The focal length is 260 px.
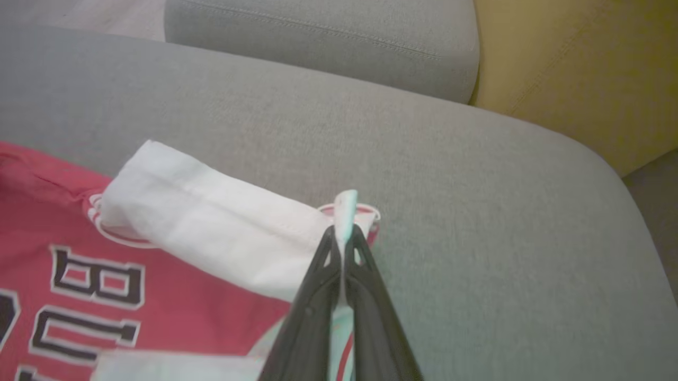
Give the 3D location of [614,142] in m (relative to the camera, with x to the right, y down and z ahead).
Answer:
(0.445, -0.112, 0.401)

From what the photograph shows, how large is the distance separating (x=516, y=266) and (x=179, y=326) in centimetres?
24.4

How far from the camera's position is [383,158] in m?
0.241

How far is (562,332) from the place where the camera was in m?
0.189

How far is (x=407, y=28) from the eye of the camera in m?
0.425

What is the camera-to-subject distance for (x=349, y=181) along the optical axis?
0.221 m

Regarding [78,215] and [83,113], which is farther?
[83,113]

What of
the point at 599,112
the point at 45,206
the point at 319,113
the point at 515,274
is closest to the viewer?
the point at 45,206

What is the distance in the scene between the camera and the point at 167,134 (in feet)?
0.730

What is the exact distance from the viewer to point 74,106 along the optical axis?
229 mm

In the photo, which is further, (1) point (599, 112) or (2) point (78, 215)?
(1) point (599, 112)

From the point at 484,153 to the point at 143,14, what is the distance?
136.5 cm

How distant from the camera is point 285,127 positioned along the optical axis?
0.244 meters

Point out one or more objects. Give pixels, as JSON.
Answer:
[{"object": "jersey", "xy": [42, 223]}]

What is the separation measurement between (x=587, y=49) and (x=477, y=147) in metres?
0.219

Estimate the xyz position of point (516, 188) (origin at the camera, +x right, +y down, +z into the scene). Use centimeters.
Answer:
(17.2, -2.3, 25.0)

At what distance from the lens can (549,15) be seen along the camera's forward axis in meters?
0.329

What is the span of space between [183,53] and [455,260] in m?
0.357
